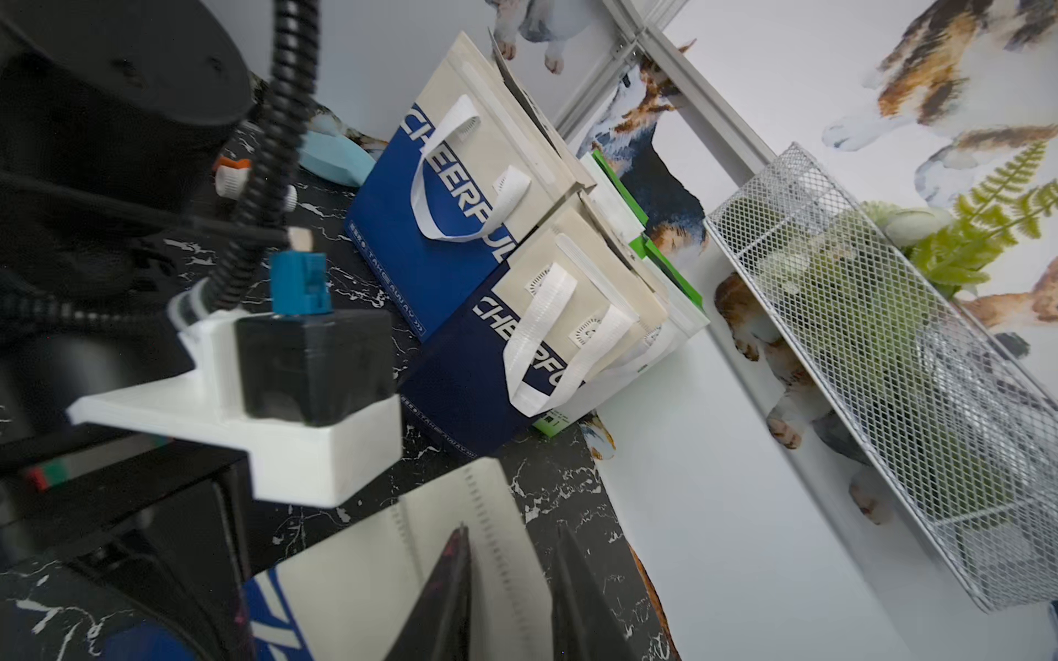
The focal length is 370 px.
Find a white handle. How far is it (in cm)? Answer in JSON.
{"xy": [460, 120], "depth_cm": 38.0}
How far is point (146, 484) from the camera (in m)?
0.115
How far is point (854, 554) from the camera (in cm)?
40.9
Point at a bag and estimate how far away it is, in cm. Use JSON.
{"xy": [571, 304], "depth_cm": 30.5}
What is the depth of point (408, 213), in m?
0.431
